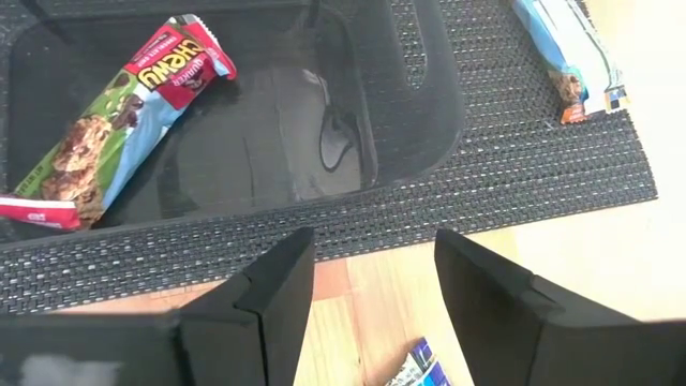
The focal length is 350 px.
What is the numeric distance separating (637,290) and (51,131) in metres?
0.317

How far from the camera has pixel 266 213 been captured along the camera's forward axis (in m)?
0.173

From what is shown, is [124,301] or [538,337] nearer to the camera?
[538,337]

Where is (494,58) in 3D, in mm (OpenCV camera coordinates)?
(93, -82, 214)

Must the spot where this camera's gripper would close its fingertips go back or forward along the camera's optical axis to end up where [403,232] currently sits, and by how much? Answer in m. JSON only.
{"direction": "forward", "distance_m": 0.072}

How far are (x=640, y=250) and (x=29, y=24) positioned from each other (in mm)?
354

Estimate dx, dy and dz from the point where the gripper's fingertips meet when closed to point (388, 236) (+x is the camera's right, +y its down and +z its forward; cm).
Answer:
(1.3, 0.4, 7.0)

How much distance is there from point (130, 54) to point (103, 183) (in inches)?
3.06

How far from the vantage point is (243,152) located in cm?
17.8

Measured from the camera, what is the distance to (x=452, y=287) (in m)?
0.092

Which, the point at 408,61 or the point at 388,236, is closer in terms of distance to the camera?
the point at 388,236

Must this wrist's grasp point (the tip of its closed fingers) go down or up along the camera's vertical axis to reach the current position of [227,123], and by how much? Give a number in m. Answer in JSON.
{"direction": "up", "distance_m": 0.054}

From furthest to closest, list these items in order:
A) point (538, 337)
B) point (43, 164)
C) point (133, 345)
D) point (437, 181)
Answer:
point (437, 181), point (43, 164), point (538, 337), point (133, 345)

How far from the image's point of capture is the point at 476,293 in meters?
0.080

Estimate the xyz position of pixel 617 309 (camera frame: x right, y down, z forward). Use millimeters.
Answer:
(149, 64, 188)

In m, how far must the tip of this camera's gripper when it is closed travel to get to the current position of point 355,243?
0.068

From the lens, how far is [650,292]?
192mm

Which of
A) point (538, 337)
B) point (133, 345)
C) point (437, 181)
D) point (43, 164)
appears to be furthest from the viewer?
point (437, 181)

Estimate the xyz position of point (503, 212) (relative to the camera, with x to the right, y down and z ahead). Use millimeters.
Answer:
(88, 12, 191)

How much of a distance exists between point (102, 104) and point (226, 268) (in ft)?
0.294

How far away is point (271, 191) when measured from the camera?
17.6 centimetres

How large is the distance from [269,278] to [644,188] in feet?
0.779

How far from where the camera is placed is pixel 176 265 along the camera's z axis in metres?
0.161

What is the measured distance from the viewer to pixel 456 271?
9.0cm

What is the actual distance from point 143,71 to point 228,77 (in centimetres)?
3.8

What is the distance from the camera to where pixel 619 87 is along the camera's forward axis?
20.2cm

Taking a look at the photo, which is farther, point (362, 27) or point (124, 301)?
point (362, 27)
